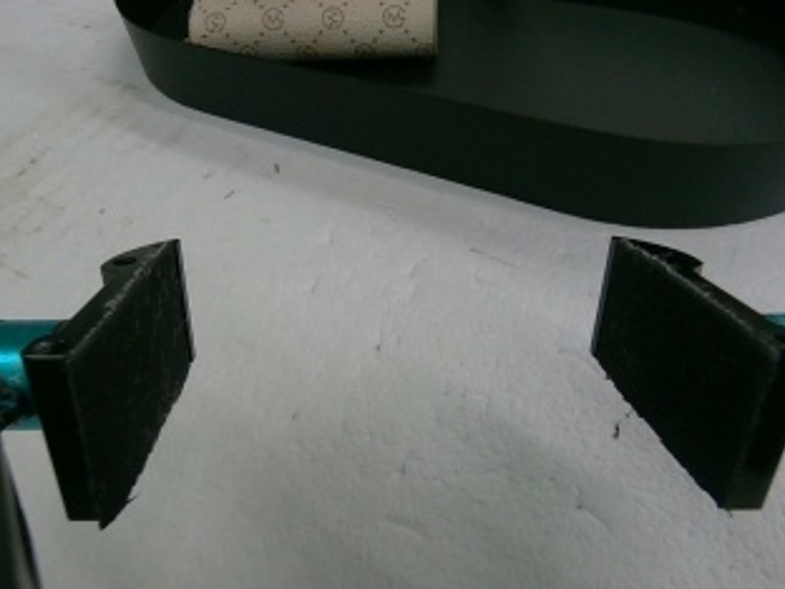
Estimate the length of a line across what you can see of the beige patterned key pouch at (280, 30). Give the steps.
Actual size ≈ 9.9 cm
Opposite edges: (189, 30), (436, 30)
Apparent size = 436 − 189 = 247 px
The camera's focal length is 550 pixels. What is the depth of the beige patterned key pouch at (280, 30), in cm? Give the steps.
Depth = focal length × actual size / apparent size = 550 × 9.9 / 247 = 22.0 cm
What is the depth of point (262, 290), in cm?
15.7
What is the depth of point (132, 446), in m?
0.080
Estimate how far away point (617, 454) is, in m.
0.118
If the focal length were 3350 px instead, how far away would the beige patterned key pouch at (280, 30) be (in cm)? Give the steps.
Depth = focal length × actual size / apparent size = 3350 × 9.9 / 247 = 134.3 cm
